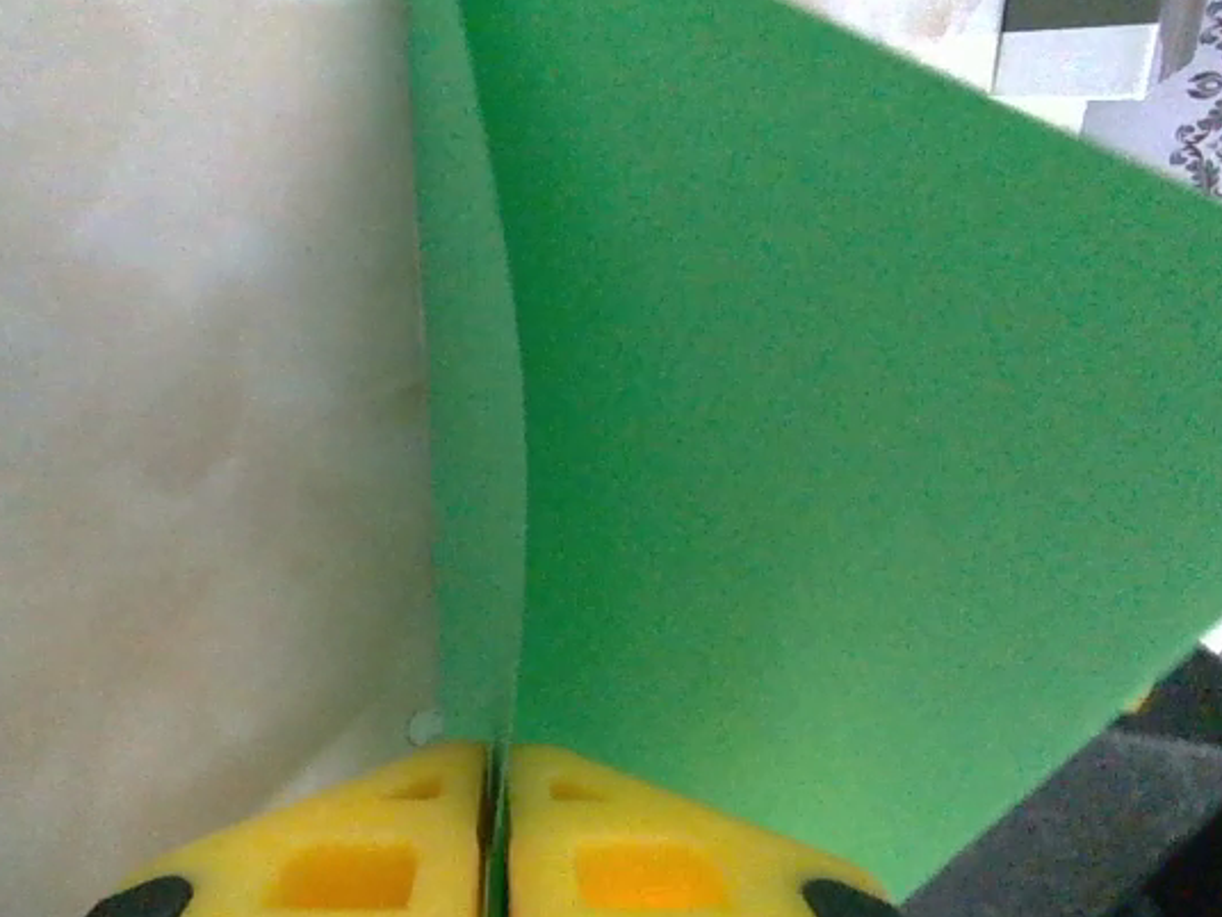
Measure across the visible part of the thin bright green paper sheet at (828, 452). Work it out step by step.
Actual span ≈ 7.7 cm
Opposite edges: (425, 261), (1202, 630)
Span in the image = √((1202 - 425)² + (630 - 261)²) = 860 px
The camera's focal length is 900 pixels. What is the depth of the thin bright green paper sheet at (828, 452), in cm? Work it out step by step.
Depth = focal length · actual span / span in the image = 900 · 7.7 / 860 = 8.1 cm
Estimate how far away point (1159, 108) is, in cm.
47.8
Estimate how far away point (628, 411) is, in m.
0.090
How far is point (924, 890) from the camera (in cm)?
10.6
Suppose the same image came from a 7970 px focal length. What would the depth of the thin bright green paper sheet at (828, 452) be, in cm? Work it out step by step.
Depth = focal length · actual span / span in the image = 7970 · 7.7 / 860 = 71.4 cm
